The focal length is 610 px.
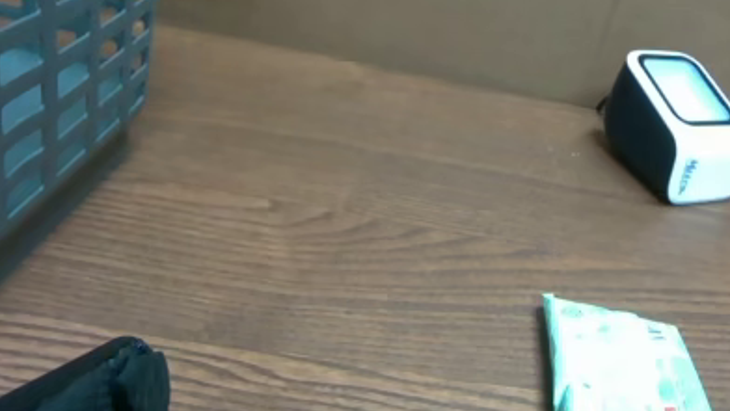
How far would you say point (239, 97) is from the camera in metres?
0.518

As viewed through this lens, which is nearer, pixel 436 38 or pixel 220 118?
pixel 220 118

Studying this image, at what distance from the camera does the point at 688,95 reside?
1.544 feet

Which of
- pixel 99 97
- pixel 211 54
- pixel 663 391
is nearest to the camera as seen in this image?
pixel 663 391

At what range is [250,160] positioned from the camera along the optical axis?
44.4cm

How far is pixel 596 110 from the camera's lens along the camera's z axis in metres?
0.603

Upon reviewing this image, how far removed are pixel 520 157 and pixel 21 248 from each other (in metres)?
0.354

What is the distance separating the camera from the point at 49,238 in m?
0.354

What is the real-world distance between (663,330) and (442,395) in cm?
13.0

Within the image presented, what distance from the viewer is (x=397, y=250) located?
38.4 cm

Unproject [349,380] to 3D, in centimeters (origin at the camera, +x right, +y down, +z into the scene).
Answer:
(-0.6, 8.4, 30.1)

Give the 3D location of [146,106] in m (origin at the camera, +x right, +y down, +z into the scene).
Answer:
(-0.165, -0.077, 0.485)

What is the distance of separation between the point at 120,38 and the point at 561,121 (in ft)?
1.296

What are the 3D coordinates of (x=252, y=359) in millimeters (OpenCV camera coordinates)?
(-52, 73, 304)

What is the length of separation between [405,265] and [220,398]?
133 mm

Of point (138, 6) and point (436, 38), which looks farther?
point (436, 38)

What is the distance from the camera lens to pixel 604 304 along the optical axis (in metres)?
0.364

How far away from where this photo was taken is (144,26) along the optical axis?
1.226ft

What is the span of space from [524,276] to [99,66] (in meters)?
0.268

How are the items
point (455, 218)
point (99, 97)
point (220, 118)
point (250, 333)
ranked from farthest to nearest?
point (220, 118), point (455, 218), point (99, 97), point (250, 333)

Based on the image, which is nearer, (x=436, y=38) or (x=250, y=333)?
(x=250, y=333)

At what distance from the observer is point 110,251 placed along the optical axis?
35.2 cm

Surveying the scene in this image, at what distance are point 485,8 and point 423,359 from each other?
384 millimetres
